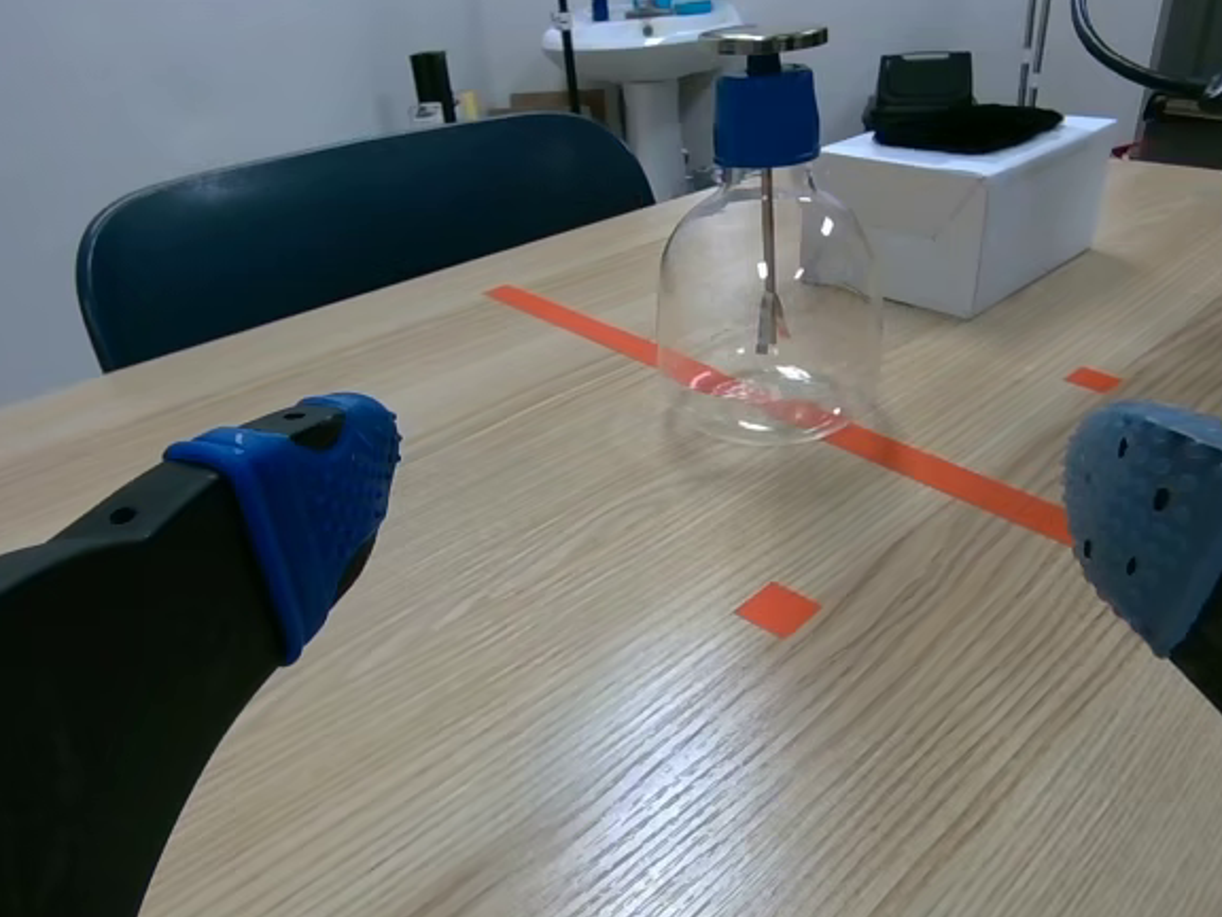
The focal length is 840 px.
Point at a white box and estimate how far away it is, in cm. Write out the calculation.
Location: (966, 228)
Endpoints: (966, 158), (979, 312)
Apparent size = √((979 − 966)² + (312 − 158)²) = 155 px
True size ≈ 8.0 cm
Depth = focal length × true size / apparent size = 840 × 8.0 / 155 = 43.4 cm
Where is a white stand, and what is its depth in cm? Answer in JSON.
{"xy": [650, 100], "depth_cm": 232.0}
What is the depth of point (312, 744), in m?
0.22
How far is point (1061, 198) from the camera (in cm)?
46.7
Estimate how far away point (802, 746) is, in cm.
21.4
